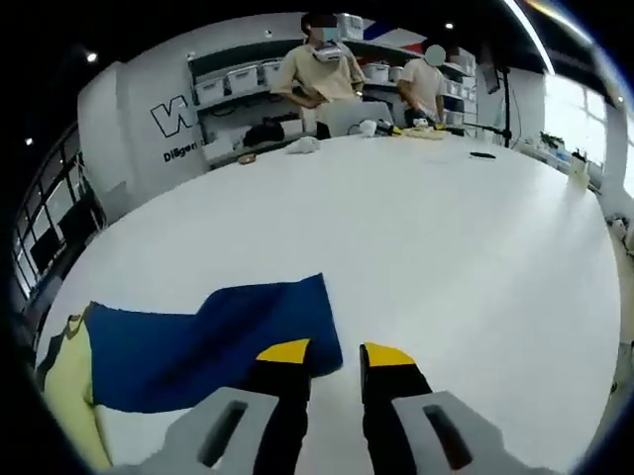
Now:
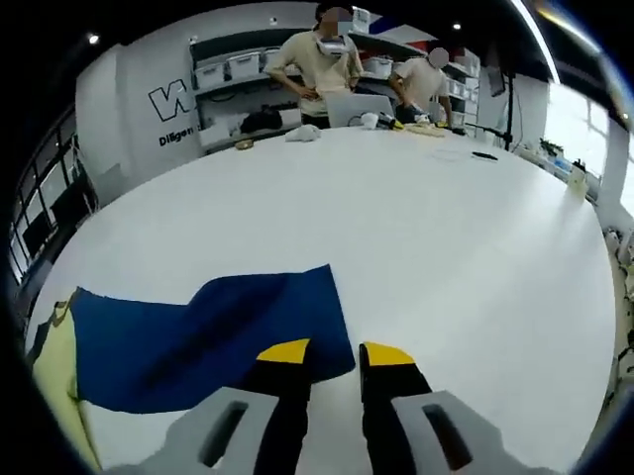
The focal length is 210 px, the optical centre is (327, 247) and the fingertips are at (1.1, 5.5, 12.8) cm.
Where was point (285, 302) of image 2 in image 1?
[283, 309]
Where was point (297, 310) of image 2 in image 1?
[292, 313]
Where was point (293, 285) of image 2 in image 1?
[289, 293]
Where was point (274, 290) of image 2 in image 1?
[273, 298]
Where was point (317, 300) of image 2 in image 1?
[311, 306]
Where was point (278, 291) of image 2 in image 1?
[276, 299]
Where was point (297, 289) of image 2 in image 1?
[293, 297]
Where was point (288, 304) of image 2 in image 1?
[285, 310]
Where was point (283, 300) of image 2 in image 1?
[281, 307]
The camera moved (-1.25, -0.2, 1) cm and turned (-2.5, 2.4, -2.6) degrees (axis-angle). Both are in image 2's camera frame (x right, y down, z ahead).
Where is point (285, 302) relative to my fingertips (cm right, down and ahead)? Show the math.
Match in image 1: (283, 309)
Lens distortion: too large to triangulate
Estimated depth ~ 14.0 cm
Right of the camera ~ -2.9 cm
Down from the camera ~ 3.8 cm
Offset = (right, down, depth) - fingertips = (-2.9, 3.8, 14.0) - (1.1, 5.5, 12.8) = (-4.0, -1.7, 1.2) cm
Between the fingers? maybe
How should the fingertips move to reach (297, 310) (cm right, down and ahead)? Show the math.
Match in image 1: (292, 313)
Lens distortion: small
Without the rotation = (292, 313) rotated by (2.5, -2.4, 2.6) degrees = (281, 302)
Disparity in x = 281 - 297 = -16 px
Pixels from centre = 281 - 327 = -46 px
Depth = (focal length * move right - pixels from centre * move ahead) / disparity = (210 * (-1.25) - (-46) * 1) / (-16) = (-262.5 - (-46)) / (-16) = -216.5 / (-16) = 13.5 cm
Right of the camera ~ -2.0 cm
Down from the camera ~ 4.2 cm
Offset = (right, down, depth) - fingertips = (-2.0, 4.2, 13.5) - (1.1, 5.5, 12.8) = (-3.1, -1.3, 0.7) cm
Between the fingers? maybe
